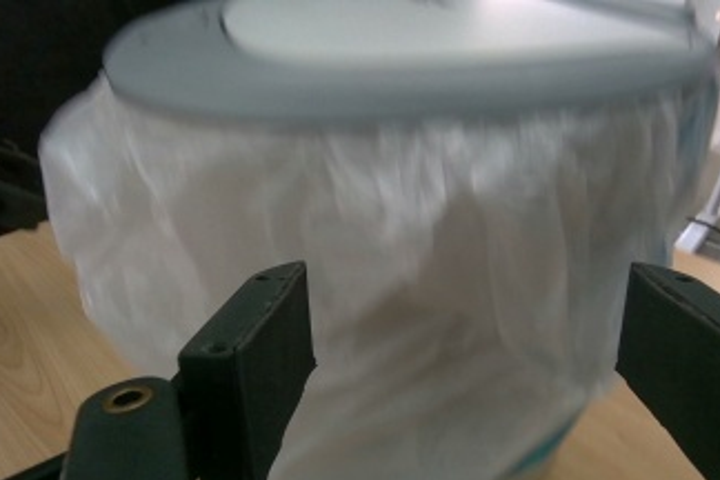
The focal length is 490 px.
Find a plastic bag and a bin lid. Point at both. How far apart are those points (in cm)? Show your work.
Plastic bag: at (467, 227), depth ~ 12.1 cm
Bin lid: at (287, 61), depth ~ 11.8 cm
Difference across the image ~ 6.0 cm
Depth difference = 12.1 - 11.8 = 0.3 cm
Total distance = sqrt(difference across the image**2 + depth difference**2) = sqrt(6.0**2 + 0.3**2) = 6.0 cm
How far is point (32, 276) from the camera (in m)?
0.45
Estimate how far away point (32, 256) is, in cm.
47.6
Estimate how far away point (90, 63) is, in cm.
112.4
